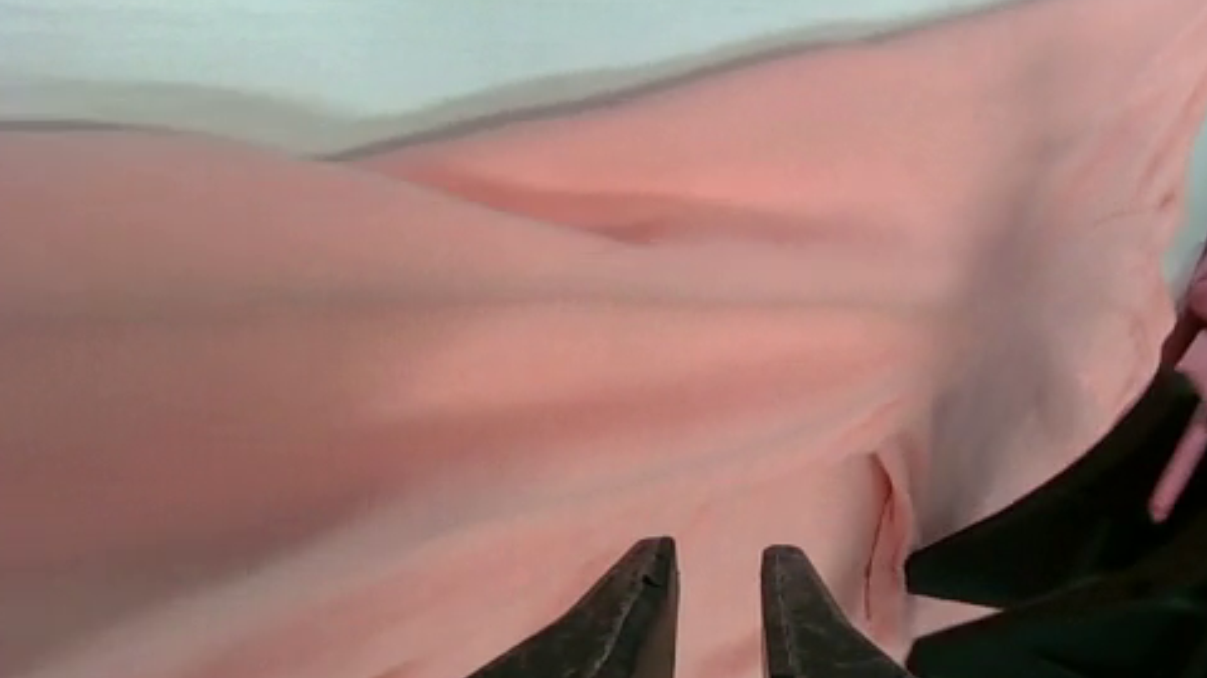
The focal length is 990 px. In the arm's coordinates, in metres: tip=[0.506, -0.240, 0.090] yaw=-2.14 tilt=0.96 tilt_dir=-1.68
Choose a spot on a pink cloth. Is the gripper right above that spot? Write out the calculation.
Pink cloth: at (313, 424)
Where the gripper would land: (462, 443)
Gap right in the picture: about -0.026 m
Gap up in the picture: about 0.014 m
Picture right, in the arm's axes = (cos(yaw), sin(yaw)) = (cos(-2.14), sin(-2.14)) = (-0.539, -0.842)
Picture up, in the arm's axes = (-sin(yaw), cos(yaw)) = (0.842, -0.539)
Move = gap right * picture right + gap up * picture up = -0.026 * (-0.539, -0.842) + 0.014 * (0.842, -0.539) = (0.026, 0.014) m
Target = tip + move = (0.506, -0.240) + (0.026, 0.014) = (0.532, -0.226) m
Length of the move = sqrt(0.026^2 + 0.014^2) = 0.030 m
Lined up (within 0.02 m)? 0.030 >= 0.02, so no
